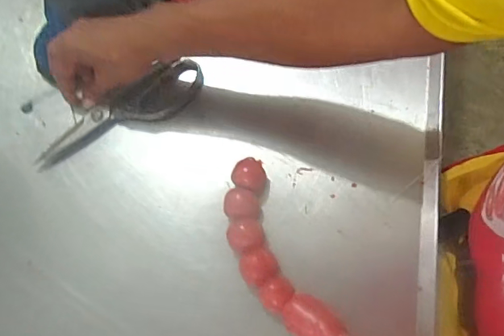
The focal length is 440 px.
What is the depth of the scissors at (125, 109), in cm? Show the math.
Opposite edges: (37, 168), (201, 70)
Actual span parallel to the image plane ≈ 21.3 cm
Span in the image = sqrt((201 - 37)^2 + (168 - 70)^2) = 191 px
Depth = focal length * actual span / span in the image = 440 * 21.3 / 191 = 49.1 cm
